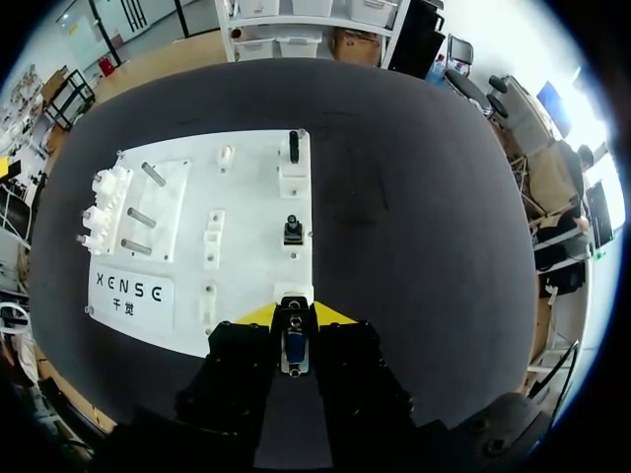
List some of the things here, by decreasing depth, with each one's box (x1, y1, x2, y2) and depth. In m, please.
1. white plastic board: [87, 130, 314, 357], 0.191 m
2. black connector: [289, 131, 300, 164], 0.175 m
3. metal rod: [141, 162, 166, 187], 0.174 m
4. black connector: [284, 215, 304, 245], 0.171 m
5. metal rod: [120, 238, 152, 256], 0.152 m
6. metal rod: [127, 207, 156, 229], 0.143 m

